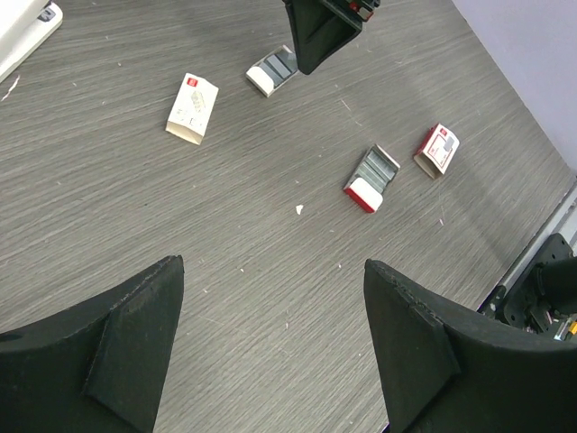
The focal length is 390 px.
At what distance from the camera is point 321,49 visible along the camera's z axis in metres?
0.344

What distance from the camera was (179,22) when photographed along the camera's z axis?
36.9cm

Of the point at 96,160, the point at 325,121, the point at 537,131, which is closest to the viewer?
the point at 96,160

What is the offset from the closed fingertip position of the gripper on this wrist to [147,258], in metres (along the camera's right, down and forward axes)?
(-0.095, 0.011, 0.128)

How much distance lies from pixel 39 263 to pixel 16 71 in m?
0.147

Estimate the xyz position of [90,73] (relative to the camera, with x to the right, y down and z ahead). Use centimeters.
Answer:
(-15.9, -11.5, 30.7)

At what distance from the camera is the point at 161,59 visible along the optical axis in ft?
1.127

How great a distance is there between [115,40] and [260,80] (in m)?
0.129

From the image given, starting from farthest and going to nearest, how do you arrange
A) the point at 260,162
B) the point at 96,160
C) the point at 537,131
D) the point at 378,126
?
the point at 537,131 → the point at 378,126 → the point at 260,162 → the point at 96,160

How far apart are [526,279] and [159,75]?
459 mm

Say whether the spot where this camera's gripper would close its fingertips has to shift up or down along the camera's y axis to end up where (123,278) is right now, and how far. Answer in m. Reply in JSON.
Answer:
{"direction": "down", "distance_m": 0.024}

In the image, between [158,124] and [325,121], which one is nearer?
[158,124]

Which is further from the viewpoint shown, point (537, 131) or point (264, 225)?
point (537, 131)

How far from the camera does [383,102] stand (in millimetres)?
471

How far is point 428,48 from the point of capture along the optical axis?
567 mm

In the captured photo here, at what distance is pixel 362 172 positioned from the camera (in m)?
0.396

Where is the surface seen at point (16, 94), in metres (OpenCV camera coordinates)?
(-0.196, -0.088, 0.274)

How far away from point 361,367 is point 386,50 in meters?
0.398

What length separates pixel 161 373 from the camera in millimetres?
121

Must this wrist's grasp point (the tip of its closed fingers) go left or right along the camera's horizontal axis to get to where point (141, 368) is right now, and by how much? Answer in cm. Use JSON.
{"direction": "left", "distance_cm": 3.3}

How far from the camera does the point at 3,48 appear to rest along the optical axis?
25.5 centimetres

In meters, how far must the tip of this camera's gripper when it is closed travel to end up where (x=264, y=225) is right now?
0.185

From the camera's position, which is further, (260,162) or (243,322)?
(260,162)

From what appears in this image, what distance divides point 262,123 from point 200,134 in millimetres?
76

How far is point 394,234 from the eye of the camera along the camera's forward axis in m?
0.402

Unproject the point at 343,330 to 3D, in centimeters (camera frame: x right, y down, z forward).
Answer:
(4.6, 9.7, 33.2)

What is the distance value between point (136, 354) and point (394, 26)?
22.39 inches
